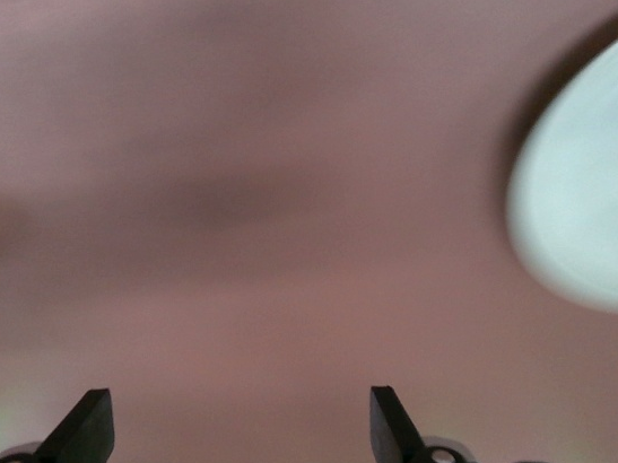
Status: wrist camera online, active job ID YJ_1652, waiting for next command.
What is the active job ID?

YJ_1652

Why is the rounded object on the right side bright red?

It isn't red; it's a very pale, whitish mint colour.

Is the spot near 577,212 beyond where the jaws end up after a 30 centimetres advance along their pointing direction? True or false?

False.

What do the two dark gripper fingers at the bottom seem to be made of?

Hard plastic or metal, by the look of it

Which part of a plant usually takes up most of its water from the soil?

The roots

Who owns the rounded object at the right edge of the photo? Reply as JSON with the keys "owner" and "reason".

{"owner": null, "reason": "The photo doesn't show who owns it."}

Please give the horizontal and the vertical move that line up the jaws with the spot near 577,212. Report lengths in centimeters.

Right: 23.2 centimetres, up: 5.9 centimetres.

